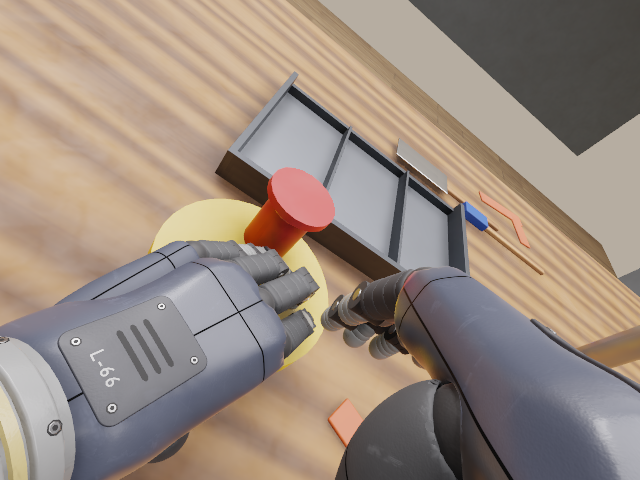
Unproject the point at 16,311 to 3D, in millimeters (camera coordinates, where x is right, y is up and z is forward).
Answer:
(-187, -44, 237)

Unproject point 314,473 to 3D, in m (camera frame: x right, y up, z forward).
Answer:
(-0.004, -0.174, 0.286)

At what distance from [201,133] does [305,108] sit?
0.657 feet

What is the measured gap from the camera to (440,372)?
0.10 meters

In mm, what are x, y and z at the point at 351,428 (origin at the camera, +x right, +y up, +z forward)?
(26, -157, 320)

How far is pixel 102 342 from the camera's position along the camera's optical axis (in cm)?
12.8

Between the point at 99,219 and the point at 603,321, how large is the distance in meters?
0.93

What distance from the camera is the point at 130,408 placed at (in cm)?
12.2

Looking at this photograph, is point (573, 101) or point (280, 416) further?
point (573, 101)

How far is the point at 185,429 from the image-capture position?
0.14 metres

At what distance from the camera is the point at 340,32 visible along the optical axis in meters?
3.51

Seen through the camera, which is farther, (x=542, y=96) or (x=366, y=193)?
(x=542, y=96)

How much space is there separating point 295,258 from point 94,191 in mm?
171

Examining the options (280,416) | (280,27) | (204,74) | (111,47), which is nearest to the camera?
(280,416)

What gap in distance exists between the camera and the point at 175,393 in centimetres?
13.6

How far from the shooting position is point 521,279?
685 mm

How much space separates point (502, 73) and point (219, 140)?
297.51 inches

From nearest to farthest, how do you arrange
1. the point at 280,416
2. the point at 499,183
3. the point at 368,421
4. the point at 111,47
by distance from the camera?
the point at 368,421, the point at 280,416, the point at 111,47, the point at 499,183

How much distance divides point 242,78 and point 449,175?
44.3cm

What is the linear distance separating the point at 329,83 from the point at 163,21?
11.27 inches

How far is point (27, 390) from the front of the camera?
0.10 meters

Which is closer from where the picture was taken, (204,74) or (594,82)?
(204,74)

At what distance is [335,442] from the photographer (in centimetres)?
30.9
